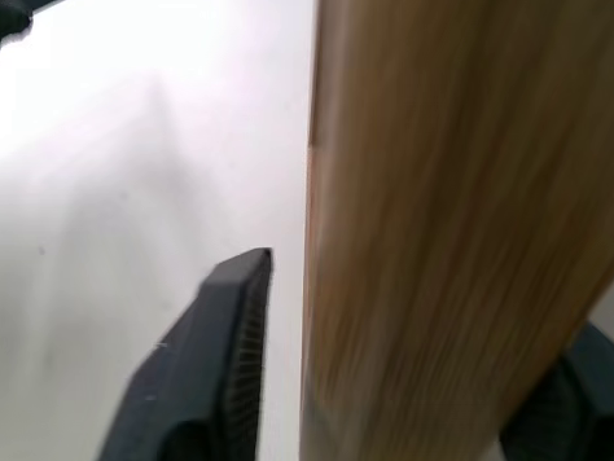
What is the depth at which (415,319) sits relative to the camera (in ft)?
0.200

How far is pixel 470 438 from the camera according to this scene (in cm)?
7.6

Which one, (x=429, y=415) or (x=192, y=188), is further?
(x=192, y=188)

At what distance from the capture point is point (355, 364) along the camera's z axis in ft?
0.226

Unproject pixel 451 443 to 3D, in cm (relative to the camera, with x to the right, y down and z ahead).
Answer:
(2.2, 3.2, 7.7)

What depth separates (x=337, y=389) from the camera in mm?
75

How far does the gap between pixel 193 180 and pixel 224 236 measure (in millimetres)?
42

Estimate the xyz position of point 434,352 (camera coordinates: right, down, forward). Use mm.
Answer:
(16, 15, 64)

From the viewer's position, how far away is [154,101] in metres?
0.292

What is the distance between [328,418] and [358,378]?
0.014 metres

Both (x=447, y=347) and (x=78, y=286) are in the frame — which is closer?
(x=447, y=347)

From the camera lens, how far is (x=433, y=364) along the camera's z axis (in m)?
0.065

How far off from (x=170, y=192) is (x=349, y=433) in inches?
6.33

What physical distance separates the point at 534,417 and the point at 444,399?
1.2cm

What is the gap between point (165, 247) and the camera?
19.6 centimetres

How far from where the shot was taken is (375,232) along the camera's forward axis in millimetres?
56

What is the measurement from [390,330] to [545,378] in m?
0.022

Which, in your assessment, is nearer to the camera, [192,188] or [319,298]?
[319,298]

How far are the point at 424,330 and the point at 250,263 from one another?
0.098 feet

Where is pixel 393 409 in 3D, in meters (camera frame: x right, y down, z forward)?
(0.012, 0.025, 0.072)

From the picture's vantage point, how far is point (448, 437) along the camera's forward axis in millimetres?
75
